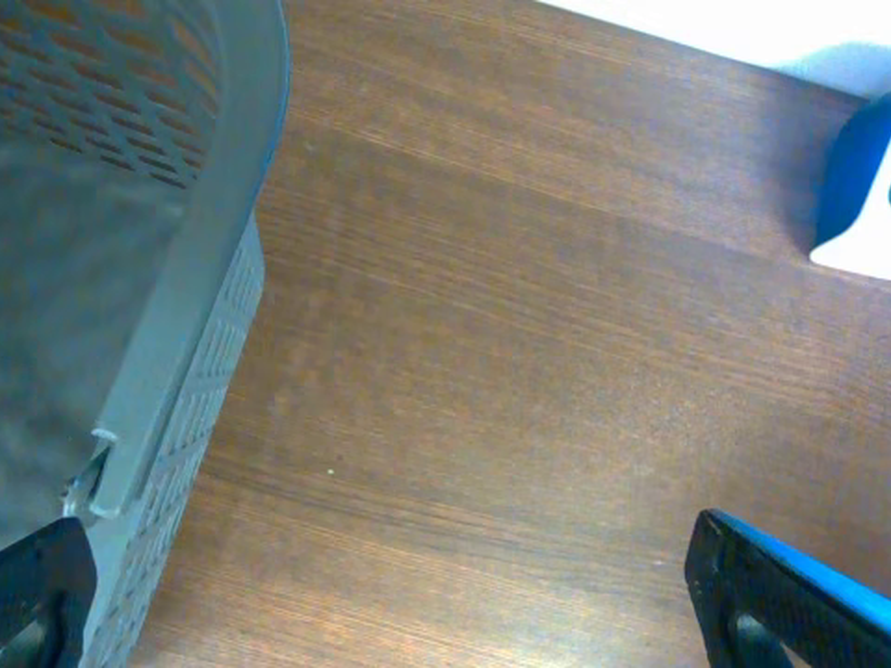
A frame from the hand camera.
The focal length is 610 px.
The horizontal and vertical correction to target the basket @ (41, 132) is 0.235 m left and 0.019 m up.
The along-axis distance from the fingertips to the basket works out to 0.343 m.
